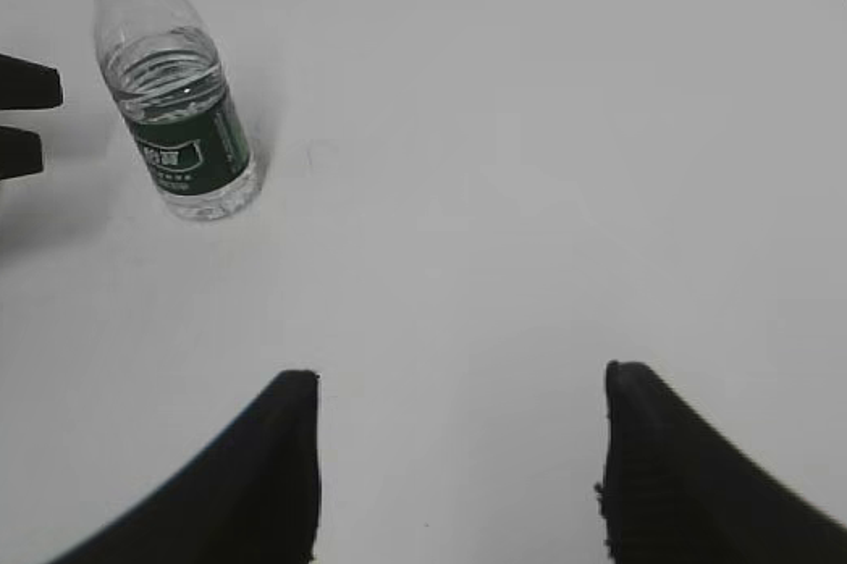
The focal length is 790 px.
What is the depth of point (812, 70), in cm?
56.0
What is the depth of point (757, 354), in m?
0.407
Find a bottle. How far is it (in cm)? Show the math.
Position in the image: (152, 44)
Edge pixels: (108, 87), (210, 39)
Apparent size = √((210 − 108)² + (87 − 39)²) = 113 px
Real size ≈ 5.2 cm
Depth = focal length × real size ÷ apparent size = 790 × 5.2 ÷ 113 = 36.4 cm
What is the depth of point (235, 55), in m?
0.581
